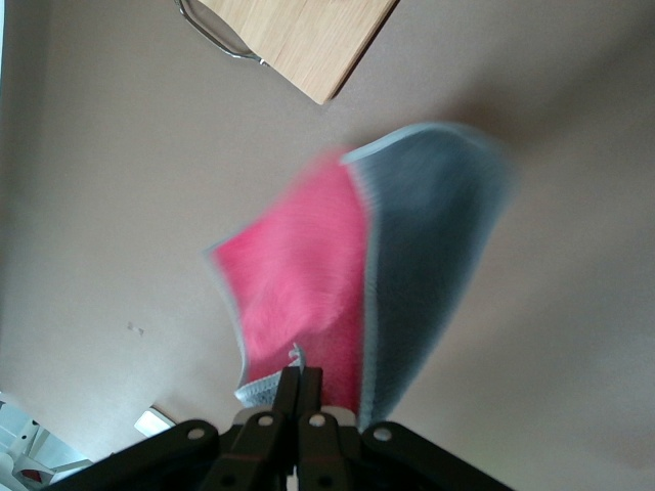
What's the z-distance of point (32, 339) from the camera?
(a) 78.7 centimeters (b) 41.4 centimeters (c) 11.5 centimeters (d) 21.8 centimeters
a
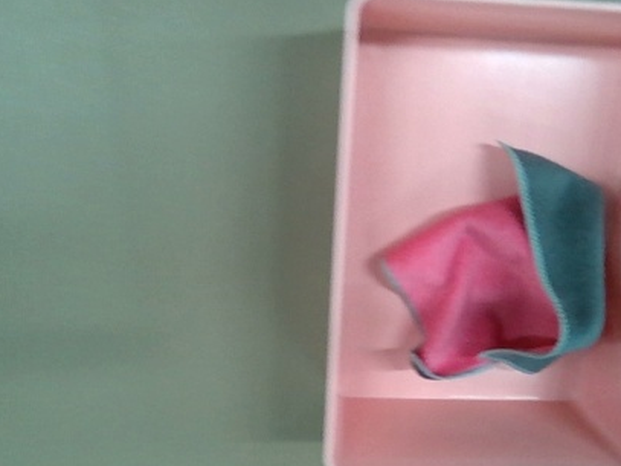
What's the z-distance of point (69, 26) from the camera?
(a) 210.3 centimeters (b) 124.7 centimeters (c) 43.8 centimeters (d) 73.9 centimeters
c
